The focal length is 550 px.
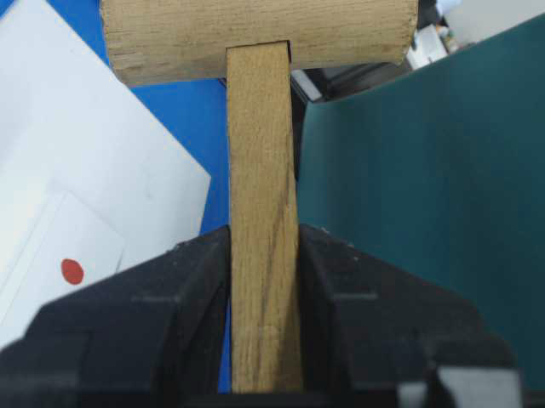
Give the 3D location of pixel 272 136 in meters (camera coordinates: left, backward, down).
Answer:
(-0.001, -0.145, -0.020)

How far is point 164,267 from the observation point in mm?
98

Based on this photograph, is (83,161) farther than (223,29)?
Yes

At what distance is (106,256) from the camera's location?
356mm

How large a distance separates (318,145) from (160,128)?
215mm

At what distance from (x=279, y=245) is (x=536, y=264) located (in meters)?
0.312

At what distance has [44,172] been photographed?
0.352 meters

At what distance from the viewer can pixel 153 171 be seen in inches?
17.60

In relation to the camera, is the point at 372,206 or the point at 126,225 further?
the point at 372,206

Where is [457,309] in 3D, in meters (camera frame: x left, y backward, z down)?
(-0.027, -0.079, 0.014)

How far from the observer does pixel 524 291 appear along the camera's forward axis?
380 millimetres

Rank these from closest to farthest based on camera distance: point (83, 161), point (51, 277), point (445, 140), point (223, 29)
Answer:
point (223, 29) < point (51, 277) < point (83, 161) < point (445, 140)

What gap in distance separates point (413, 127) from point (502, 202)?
145 mm

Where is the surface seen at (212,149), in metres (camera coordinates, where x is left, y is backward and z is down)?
(0.056, -0.546, -0.062)

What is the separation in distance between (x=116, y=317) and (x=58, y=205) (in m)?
0.284

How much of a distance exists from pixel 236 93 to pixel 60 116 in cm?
26.7

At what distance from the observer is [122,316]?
0.076 m

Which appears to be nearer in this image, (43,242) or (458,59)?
(43,242)

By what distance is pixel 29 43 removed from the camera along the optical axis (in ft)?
1.247

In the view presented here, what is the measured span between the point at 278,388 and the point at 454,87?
0.494m

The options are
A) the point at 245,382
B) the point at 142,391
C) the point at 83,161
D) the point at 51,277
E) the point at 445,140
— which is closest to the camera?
the point at 142,391

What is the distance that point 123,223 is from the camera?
0.396 meters

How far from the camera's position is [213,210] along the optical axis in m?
0.509
